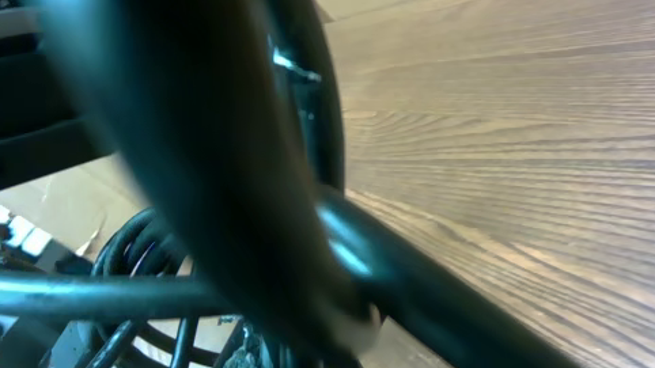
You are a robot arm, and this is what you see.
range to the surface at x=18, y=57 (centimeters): 15.4
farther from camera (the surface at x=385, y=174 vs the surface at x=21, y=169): surface at x=385, y=174
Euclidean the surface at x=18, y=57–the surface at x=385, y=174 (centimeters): 41.8
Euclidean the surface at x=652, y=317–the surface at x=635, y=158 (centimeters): 12.1
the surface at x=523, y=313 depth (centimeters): 32.3
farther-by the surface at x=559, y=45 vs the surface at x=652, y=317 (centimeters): 18.8
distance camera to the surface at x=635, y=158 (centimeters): 33.4
